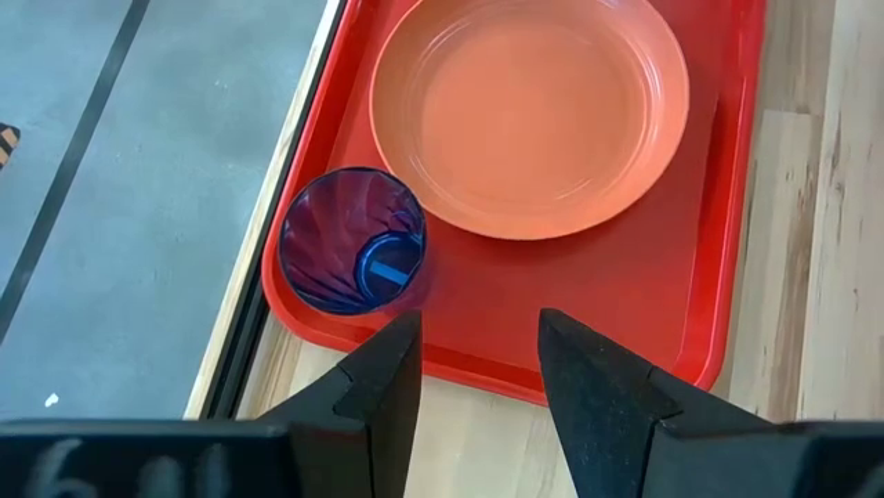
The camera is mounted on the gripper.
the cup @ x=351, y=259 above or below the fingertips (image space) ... above
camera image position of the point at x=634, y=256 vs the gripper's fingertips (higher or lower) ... higher
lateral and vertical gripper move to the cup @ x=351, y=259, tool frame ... left 8.7 cm and down 7.2 cm
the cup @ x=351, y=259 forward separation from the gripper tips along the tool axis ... 24.2 cm
